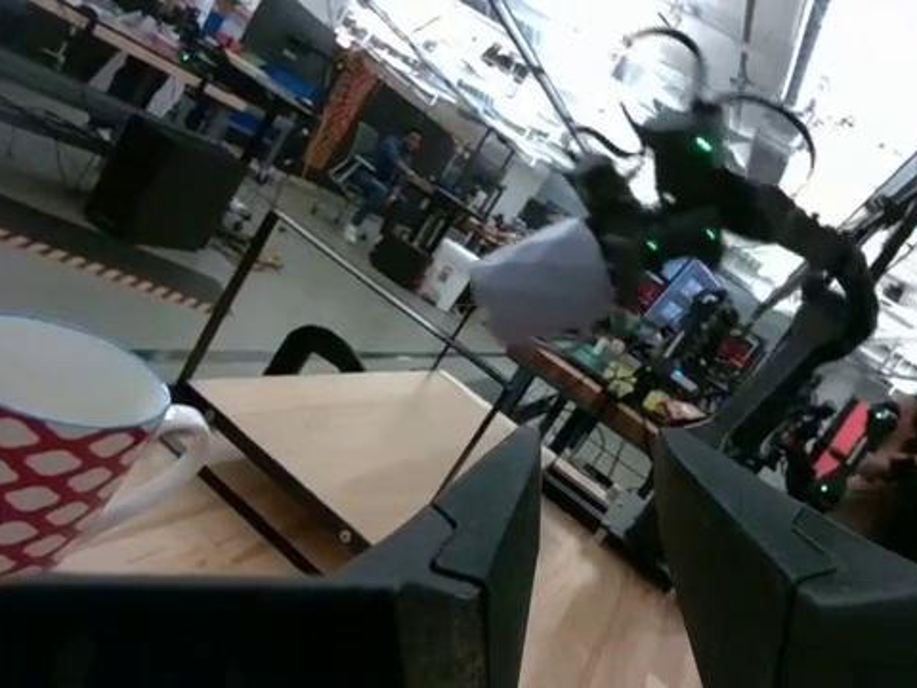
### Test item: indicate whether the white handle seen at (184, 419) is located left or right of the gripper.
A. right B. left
B

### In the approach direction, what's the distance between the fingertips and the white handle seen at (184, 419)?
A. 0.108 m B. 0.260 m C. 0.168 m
C

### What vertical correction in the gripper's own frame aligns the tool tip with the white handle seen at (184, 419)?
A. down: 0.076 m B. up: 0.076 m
A

